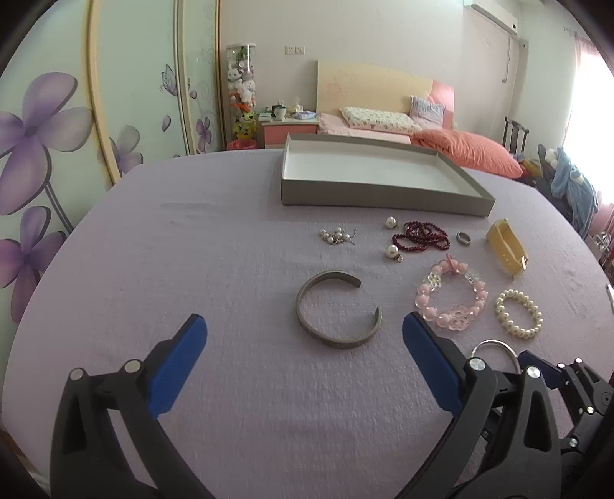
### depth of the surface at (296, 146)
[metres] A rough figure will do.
Depth: 0.41 metres.

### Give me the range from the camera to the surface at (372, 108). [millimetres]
Looks like 1890 millimetres.

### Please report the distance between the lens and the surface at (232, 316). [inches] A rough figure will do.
Maybe 7 inches.

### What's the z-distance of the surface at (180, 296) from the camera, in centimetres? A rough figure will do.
The camera is 18 centimetres from the surface at (180, 296).

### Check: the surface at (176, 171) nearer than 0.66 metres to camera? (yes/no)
Yes

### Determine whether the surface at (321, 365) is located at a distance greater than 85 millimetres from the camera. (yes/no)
Yes

